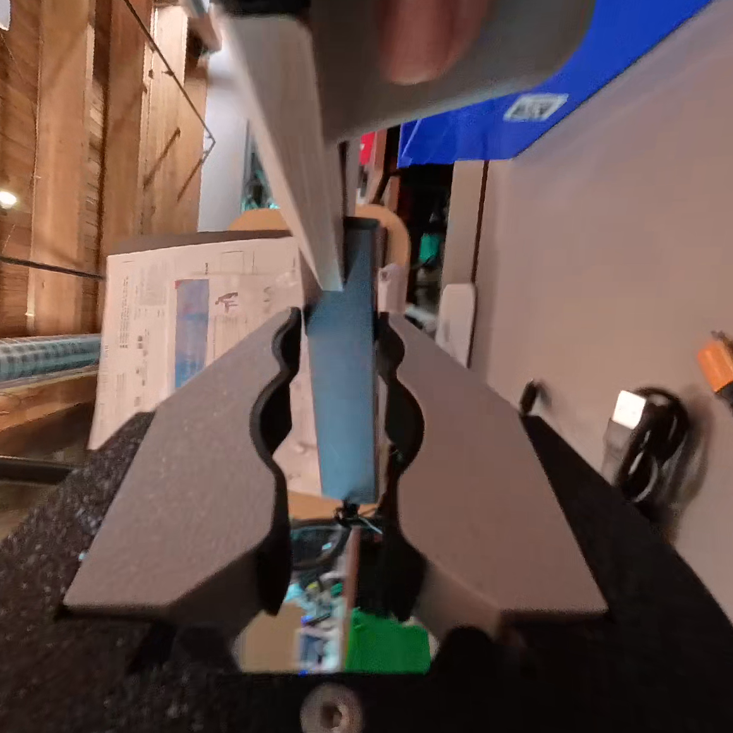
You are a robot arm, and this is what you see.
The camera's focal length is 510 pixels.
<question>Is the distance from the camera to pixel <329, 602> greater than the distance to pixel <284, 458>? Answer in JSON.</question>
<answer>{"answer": true}</answer>
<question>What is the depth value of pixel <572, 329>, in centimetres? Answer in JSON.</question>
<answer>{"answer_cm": 33.0}</answer>
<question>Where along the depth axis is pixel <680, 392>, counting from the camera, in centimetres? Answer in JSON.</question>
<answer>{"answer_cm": 22.7}</answer>
